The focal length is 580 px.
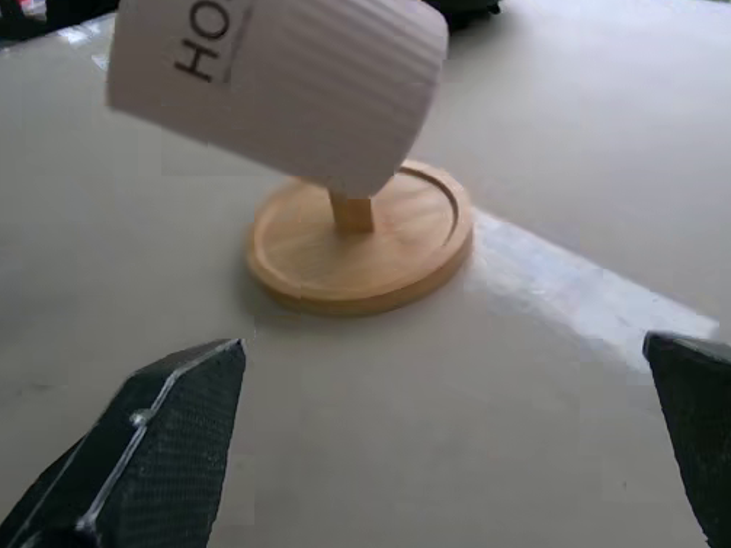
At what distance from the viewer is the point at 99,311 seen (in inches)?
11.44

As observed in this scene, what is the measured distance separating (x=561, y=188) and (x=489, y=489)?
0.189 m

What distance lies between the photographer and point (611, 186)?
307 millimetres

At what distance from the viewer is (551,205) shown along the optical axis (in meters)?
0.302

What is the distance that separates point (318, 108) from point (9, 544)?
16.1 centimetres

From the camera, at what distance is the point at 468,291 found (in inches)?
10.33

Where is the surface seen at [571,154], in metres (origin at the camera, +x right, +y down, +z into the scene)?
(0.122, -0.070, 0.335)

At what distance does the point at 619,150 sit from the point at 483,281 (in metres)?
0.138

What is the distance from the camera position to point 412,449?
0.200m

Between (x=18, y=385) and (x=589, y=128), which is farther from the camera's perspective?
(x=589, y=128)

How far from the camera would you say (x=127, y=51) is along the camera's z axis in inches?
6.86

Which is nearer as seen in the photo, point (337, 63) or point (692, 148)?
point (337, 63)

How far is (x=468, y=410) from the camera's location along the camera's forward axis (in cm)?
21.0

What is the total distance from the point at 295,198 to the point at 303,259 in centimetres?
4.9

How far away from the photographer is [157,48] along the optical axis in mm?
174

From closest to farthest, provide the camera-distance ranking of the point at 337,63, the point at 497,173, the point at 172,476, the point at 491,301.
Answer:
the point at 172,476, the point at 337,63, the point at 491,301, the point at 497,173

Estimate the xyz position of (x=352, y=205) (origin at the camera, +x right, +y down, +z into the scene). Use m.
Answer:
(-0.006, -0.032, 0.270)
